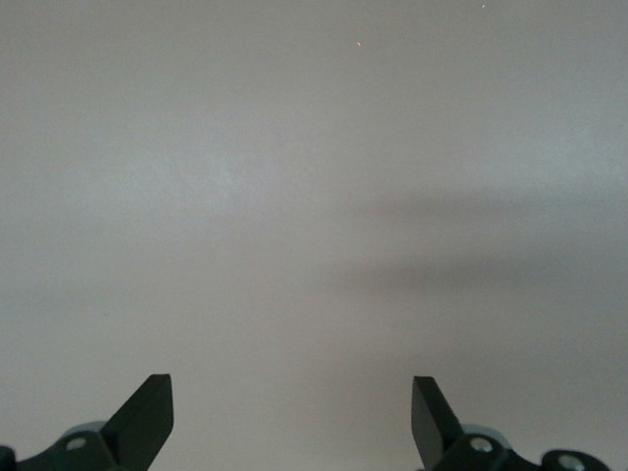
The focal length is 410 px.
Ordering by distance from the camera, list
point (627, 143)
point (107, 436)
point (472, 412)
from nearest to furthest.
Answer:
point (107, 436) → point (627, 143) → point (472, 412)

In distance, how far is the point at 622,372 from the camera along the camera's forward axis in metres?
0.53

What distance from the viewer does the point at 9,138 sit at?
53.7cm

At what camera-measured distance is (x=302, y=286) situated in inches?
21.21

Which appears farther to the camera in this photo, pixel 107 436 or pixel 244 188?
pixel 244 188

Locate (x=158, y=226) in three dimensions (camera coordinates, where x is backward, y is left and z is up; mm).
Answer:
(-539, 205, 11)

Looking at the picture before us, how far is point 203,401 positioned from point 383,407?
0.827ft

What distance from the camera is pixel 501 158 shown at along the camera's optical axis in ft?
1.65

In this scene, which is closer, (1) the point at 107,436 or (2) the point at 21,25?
(1) the point at 107,436

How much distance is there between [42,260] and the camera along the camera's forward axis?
55.4 centimetres

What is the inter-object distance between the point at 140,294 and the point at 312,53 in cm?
38.7

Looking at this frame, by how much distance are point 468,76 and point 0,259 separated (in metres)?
0.66

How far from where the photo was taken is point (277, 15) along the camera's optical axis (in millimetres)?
500

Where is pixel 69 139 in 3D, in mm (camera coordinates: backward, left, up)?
(-532, 316, 124)

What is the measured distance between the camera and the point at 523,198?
19.90 inches

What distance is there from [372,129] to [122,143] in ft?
1.05

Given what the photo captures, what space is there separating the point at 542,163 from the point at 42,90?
2.083 feet

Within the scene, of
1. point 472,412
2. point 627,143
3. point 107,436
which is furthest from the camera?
point 472,412

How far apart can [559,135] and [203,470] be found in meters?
0.66

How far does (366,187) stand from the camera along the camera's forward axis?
0.52 m

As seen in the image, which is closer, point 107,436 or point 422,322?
point 107,436

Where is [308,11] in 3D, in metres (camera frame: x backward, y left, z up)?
(-0.498, 0.006, 0.271)

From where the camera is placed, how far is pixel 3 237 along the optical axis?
0.55 m
